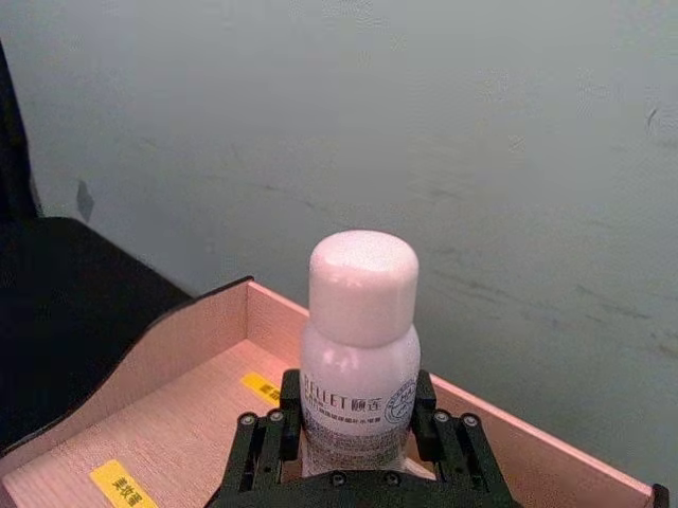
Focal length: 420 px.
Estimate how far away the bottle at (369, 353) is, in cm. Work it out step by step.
Real size ≈ 3.7 cm
Endpoints: (302, 353), (420, 353)
Apparent size = 420 - 302 = 118 px
Distance = focal length · real size / apparent size = 420 · 3.7 / 118 = 13.2 cm
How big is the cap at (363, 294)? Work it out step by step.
Real size ≈ 3.5 cm
Endpoints: (363, 231), (363, 346)
Apparent size = 346 - 231 = 115 px
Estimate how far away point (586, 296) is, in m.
0.256
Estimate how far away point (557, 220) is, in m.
0.254
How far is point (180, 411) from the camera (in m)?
0.271
